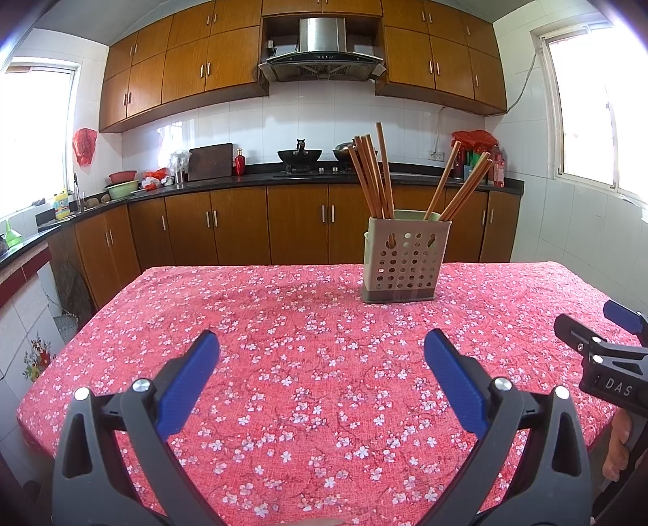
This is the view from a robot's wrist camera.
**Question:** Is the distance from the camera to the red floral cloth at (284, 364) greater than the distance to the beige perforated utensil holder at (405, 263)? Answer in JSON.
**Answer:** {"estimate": false}

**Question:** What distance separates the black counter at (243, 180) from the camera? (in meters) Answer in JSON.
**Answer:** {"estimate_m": 1.527}

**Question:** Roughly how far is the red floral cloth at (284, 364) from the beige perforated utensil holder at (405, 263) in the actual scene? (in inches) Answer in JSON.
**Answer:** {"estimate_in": 9.4}

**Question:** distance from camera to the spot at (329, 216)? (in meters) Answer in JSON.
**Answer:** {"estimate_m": 1.559}

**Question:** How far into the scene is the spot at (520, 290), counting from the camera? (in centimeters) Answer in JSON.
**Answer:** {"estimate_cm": 42.1}

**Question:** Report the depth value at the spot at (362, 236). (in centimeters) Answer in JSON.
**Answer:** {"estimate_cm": 161.4}

